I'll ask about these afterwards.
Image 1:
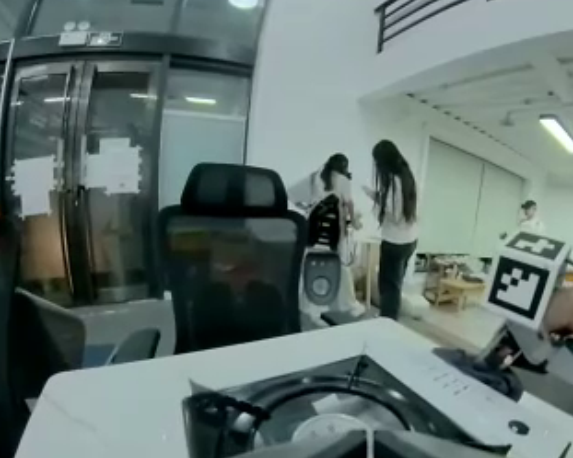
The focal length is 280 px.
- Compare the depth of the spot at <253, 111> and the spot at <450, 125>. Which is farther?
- the spot at <450, 125>
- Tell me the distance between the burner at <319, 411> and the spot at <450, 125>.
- 4.51 meters
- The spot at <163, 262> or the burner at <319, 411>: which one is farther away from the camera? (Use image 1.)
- the spot at <163, 262>
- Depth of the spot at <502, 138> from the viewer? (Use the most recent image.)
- 3.80 meters
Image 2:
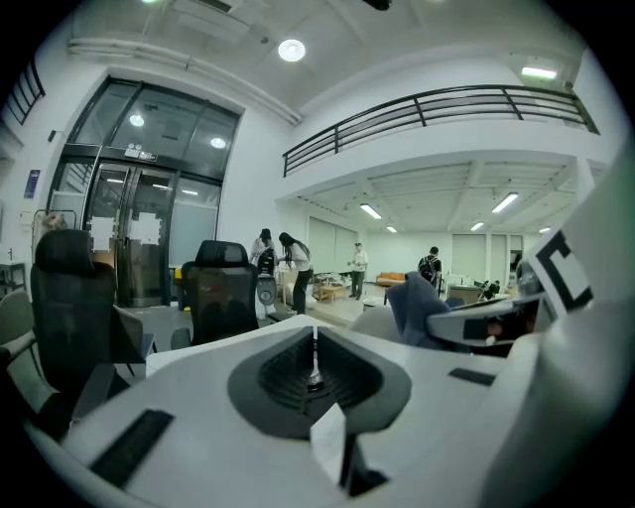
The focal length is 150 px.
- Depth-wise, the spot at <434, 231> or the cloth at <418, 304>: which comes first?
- the cloth at <418, 304>
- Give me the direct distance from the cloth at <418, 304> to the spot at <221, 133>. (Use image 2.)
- 4.31 meters
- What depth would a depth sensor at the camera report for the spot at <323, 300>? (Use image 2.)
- 4.00 meters
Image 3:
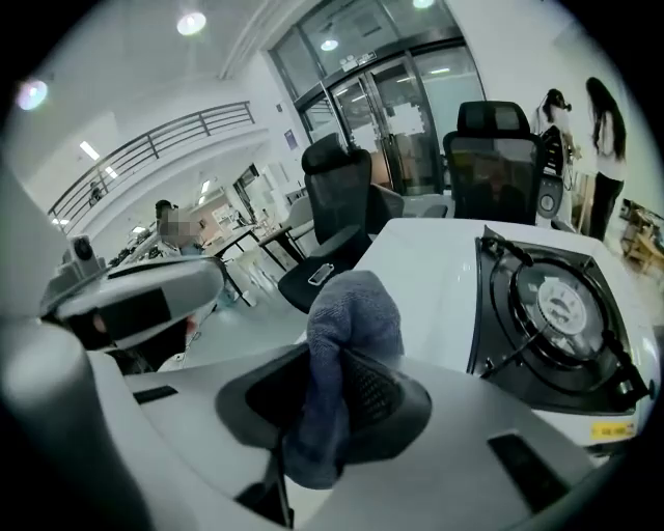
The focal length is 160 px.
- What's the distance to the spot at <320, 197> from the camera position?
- 0.94 meters
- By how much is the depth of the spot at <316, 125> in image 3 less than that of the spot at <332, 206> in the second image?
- 1.72 meters
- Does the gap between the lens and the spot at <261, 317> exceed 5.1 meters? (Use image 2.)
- no
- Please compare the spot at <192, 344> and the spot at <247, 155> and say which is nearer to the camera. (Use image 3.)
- the spot at <192, 344>
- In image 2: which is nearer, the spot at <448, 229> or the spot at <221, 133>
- the spot at <221, 133>
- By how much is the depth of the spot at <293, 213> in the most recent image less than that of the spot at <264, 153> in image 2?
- 1.49 meters
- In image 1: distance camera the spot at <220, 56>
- 2.94 meters
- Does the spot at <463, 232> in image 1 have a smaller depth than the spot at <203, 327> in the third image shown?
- no
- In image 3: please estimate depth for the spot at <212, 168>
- 3.43 meters
